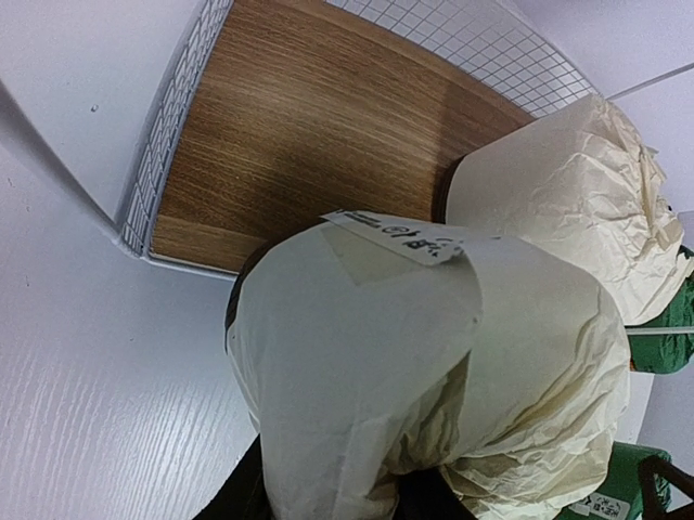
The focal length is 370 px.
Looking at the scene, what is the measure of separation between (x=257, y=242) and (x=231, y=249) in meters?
0.014

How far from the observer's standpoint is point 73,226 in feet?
0.509

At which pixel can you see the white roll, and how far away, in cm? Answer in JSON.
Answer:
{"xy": [412, 358], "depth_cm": 6.2}

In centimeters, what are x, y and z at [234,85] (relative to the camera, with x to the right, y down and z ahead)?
(-5.6, -9.3, 18.4)

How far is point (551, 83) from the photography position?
0.835 ft

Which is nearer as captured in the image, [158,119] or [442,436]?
[442,436]

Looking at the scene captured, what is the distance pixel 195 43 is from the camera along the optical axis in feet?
0.615

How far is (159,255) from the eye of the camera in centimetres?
16.5

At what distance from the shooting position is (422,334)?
0.065 m

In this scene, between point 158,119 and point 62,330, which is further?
point 158,119

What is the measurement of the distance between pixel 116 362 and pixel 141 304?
0.033 meters

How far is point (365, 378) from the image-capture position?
64 mm

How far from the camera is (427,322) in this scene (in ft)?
0.218

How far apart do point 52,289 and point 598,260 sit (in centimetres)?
25.6

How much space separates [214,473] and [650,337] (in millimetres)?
319

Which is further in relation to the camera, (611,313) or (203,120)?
(203,120)

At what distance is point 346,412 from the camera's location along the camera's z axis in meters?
0.061

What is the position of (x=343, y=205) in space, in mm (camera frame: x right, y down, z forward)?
(4, -27, 205)
